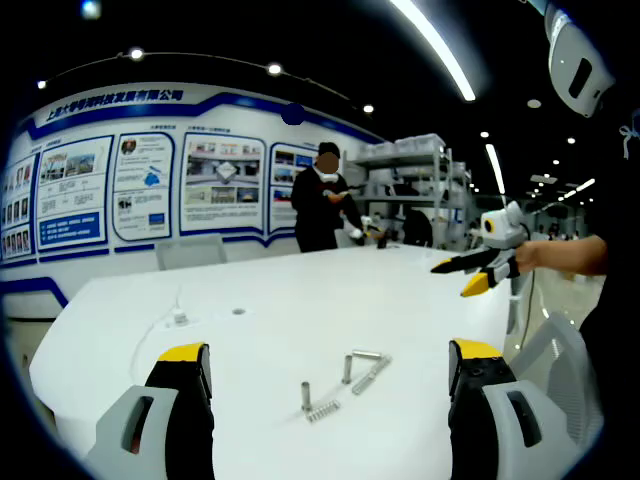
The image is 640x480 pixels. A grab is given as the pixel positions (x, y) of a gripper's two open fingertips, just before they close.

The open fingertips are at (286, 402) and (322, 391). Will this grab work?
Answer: Yes

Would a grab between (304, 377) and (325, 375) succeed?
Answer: No

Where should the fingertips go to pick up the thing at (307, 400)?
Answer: [[294, 397], [317, 397]]

